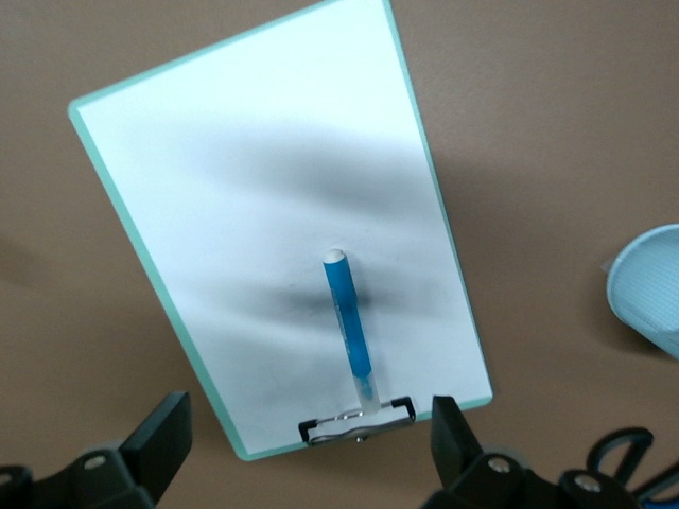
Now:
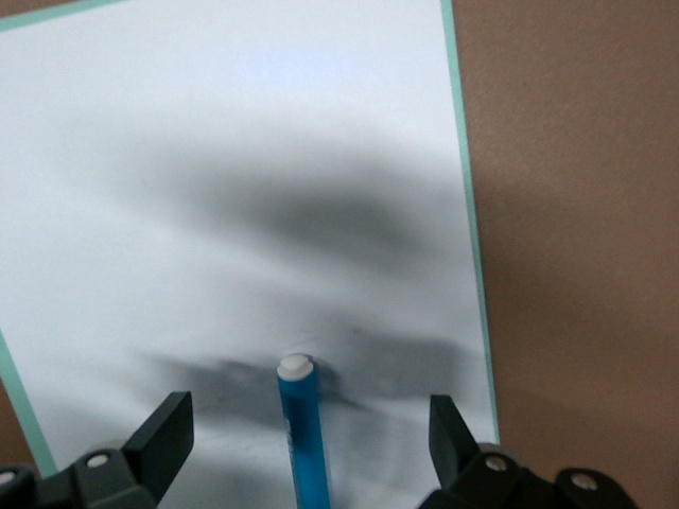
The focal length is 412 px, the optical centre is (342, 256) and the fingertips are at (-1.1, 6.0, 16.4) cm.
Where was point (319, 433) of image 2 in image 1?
[355, 296]
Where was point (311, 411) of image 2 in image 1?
[348, 282]
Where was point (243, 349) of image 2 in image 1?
[299, 251]
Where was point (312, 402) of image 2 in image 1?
[347, 276]
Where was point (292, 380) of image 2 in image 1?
[332, 262]
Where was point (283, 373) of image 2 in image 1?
[327, 260]
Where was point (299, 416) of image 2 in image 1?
[340, 285]
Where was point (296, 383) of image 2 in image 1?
[335, 264]
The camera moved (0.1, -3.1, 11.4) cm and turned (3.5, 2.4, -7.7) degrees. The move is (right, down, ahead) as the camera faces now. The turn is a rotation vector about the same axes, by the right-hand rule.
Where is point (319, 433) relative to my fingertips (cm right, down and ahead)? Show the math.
Same point in image 1: (355, 296)
Lens distortion: small
Corrected for the turn = (355, 296) rotated by (-3.5, -2.4, 7.7) degrees = (331, 322)
Shift in y = 322 - 433 = -111 px
Pixels from centre = 322 - 256 = 66 px
Depth = (focal length * move down - pixels from centre * move ahead) / shift = (412 * (-3.1) - 66 * 11.4) / (-111) = (-1277.2 - 752.4) / (-111) = -2029.6 / (-111) = 18.3 cm
Right of the camera = (x - centre x) * depth / focal length = (319 - 342) * 18.3 / 412 = -1.0 cm
Down from the camera = (y - centre y) * depth / focal length = (433 - 256) * 18.3 / 412 = 7.9 cm
From the fingertips = (right, down, depth) - fingertips = (-1.0, 7.9, 18.3) - (-1.1, 6.0, 16.4) = (0.1, 1.9, 1.9) cm
Between the fingers? no
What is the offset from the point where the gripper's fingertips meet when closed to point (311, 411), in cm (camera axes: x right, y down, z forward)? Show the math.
Same point in image 1: (348, 282)
Lens distortion: small
Corrected for the turn = (348, 282) rotated by (-3.5, -2.4, 7.7) degrees = (326, 307)
Shift in y = 307 - 411 = -104 px
Pixels from centre = 307 - 256 = 51 px
Depth = (focal length * move down - pixels from centre * move ahead) / shift = (412 * (-3.1) - 51 * 11.4) / (-104) = (-1277.2 - 581.4) / (-104) = -1858.6 / (-104) = 17.9 cm
Right of the camera = (x - centre x) * depth / focal length = (311 - 342) * 17.9 / 412 = -1.3 cm
Down from the camera = (y - centre y) * depth / focal length = (411 - 256) * 17.9 / 412 = 6.7 cm
From the fingertips = (right, down, depth) - fingertips = (-1.3, 6.7, 17.9) - (-1.1, 6.0, 16.4) = (-0.2, 0.7, 1.5) cm
Between the fingers? maybe
